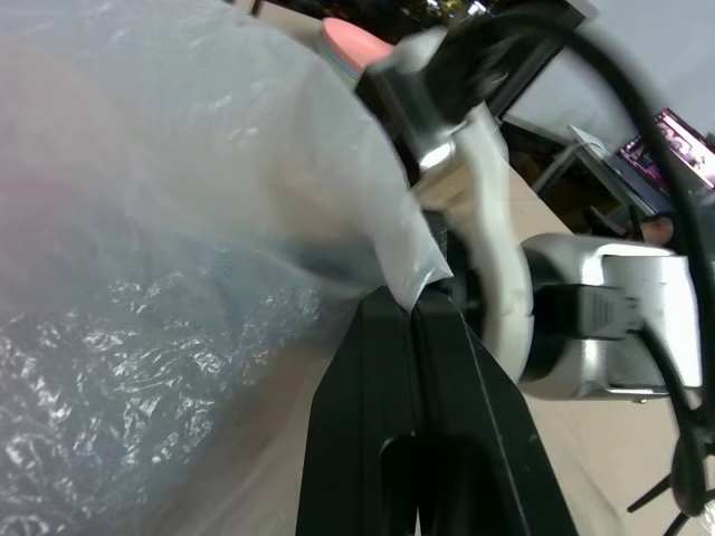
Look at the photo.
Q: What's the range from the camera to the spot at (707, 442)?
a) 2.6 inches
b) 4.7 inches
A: b
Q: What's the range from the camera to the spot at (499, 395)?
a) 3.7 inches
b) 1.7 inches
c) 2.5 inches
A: c
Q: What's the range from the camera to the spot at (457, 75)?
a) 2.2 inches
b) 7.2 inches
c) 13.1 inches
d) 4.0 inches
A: d
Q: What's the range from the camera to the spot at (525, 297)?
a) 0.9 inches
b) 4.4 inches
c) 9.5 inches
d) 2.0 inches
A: b
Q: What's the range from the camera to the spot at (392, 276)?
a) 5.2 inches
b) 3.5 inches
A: b
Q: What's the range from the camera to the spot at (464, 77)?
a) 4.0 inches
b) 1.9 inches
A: a
